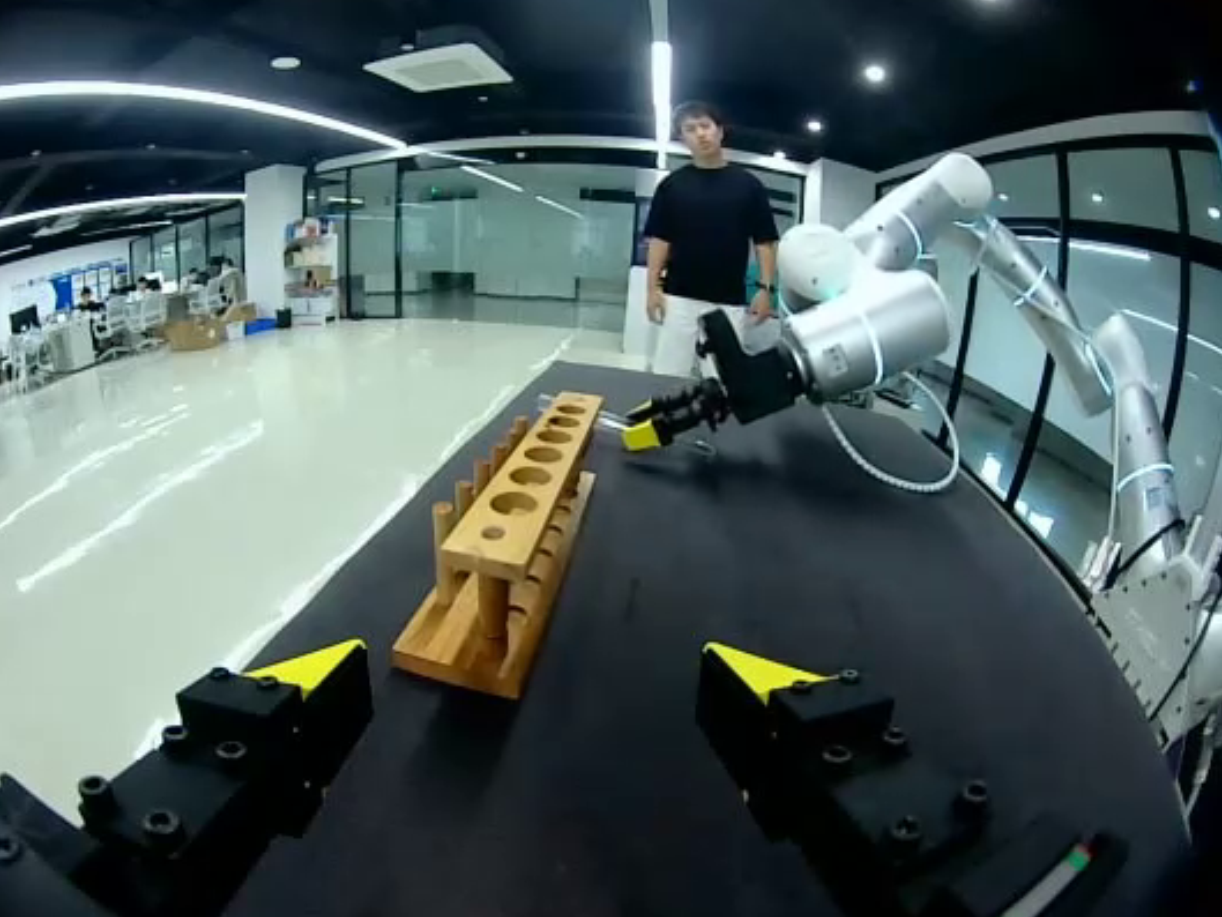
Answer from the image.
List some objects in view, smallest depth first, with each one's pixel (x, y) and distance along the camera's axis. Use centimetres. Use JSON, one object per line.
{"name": "wooden test tube rack", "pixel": [504, 546], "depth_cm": 20.5}
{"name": "cardboard box", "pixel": [197, 333], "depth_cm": 457.4}

